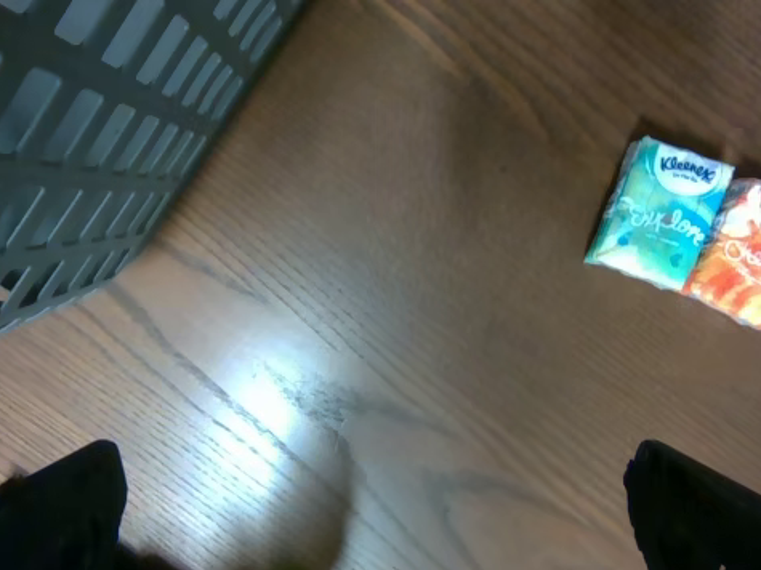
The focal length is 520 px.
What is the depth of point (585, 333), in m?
0.32
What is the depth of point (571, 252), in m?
0.32
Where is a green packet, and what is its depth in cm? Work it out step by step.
Position in the image: (652, 234)
Edge pixels: (636, 278), (682, 150)
Size in pixels = √((682 - 636)² + (278 - 150)²) = 136 px
Actual size ≈ 7.3 cm
Distance from the camera = focal length · actual size / size in pixels = 520 · 7.3 / 136 = 27.9 cm
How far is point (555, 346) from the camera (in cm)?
32.3
